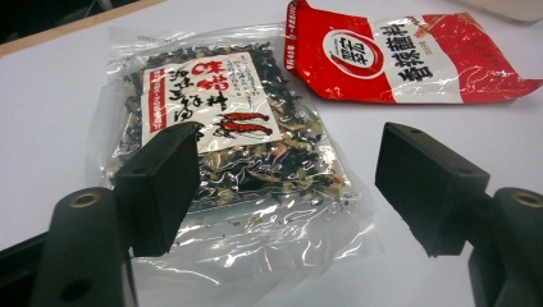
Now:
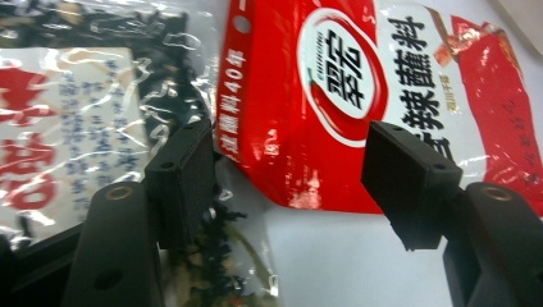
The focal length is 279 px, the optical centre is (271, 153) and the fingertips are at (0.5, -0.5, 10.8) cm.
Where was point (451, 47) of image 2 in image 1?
[425, 28]
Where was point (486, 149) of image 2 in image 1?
[456, 64]
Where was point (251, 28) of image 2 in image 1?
[297, 38]
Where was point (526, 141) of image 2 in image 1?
[489, 54]
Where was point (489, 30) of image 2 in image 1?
[452, 14]
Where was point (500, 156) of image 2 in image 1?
[469, 66]
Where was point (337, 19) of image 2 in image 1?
[345, 33]
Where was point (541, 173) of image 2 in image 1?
[505, 68]
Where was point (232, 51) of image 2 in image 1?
[289, 45]
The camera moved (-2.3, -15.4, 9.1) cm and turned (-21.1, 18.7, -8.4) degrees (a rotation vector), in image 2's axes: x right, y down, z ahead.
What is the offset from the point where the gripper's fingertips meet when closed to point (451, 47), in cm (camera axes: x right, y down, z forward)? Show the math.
Match in image 1: (425, 28)
Lens distortion: small
Without the rotation = (425, 28) rotated by (21.1, -18.7, 8.4) degrees = (368, -72)
Parallax in y = -72 − 47 = -119 px
Pixels from centre = -72 − 153 = -225 px
Depth = (focal length × move down − pixels from centre × move ahead) ÷ parallax = (279 × (-15.4) − (-225) × 9.1) ÷ (-119) = (-4296.6 − (-2047.5)) ÷ (-119) = -2249.1 ÷ (-119) = 18.9 cm
Right of the camera ≈ 12.3 cm
Down from the camera ≈ -7.3 cm
Offset = (right, down, depth) − fingertips = (12.3, -7.3, 18.9) − (0.5, -0.5, 10.8) = (11.8, -6.8, 8.1) cm
If I closed now, would that point be between the fingertips? no
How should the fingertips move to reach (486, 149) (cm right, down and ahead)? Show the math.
Match in image 1: (456, 64)
Lens distortion: small
Without the rotation = (456, 64) rotated by (21.1, -18.7, 8.4) degrees = (382, -19)
Parallax in y = -19 − 149 = -168 px
Pixels from centre = -19 − 153 = -172 px
Depth = (focal length × move down − pixels from centre × move ahead) ÷ parallax = (279 × (-15.4) − (-172) × 9.1) ÷ (-168) = (-4296.6 − (-1565.2)) ÷ (-168) = -2731.4 ÷ (-168) = 16.3 cm
Right of the camera = (x − centre x) × depth ÷ focal length = (486 − 271) × 16.3 ÷ 279 = 12.6 cm
Down from the camera = (y − centre y) × depth ÷ focal length = (149 − 153) × 16.3 ÷ 279 = -0.2 cm
Offset = (right, down, depth) − fingertips = (12.6, -0.2, 16.3) − (0.5, -0.5, 10.8) = (12.1, 0.3, 5.5) cm
If I closed now, would that point be between the fingertips? no
